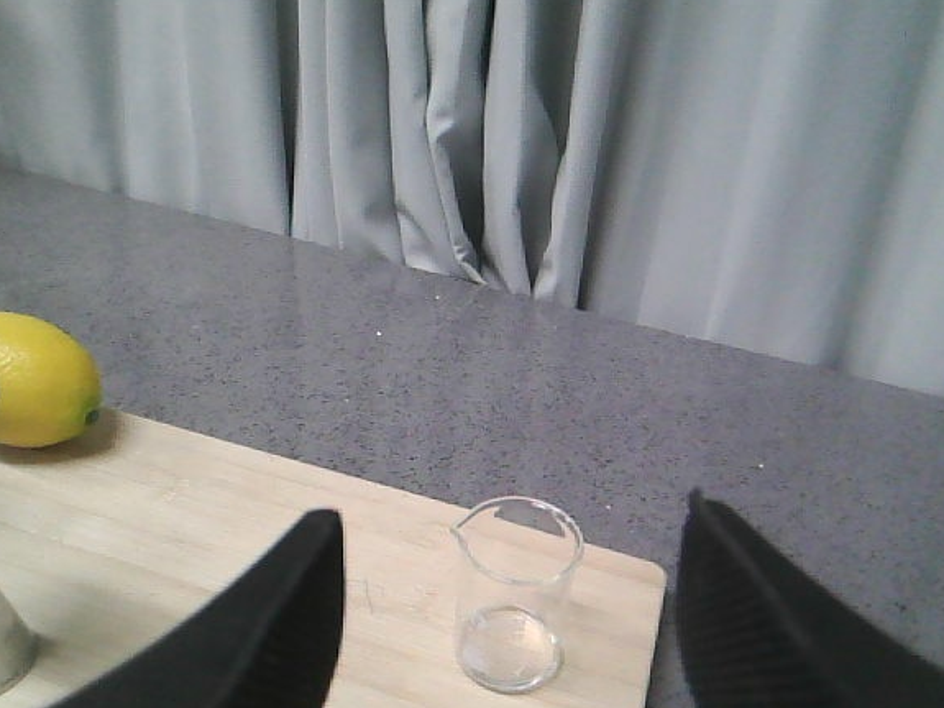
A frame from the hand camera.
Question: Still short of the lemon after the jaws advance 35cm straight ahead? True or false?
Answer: false

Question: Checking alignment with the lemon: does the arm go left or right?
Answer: Looks like left.

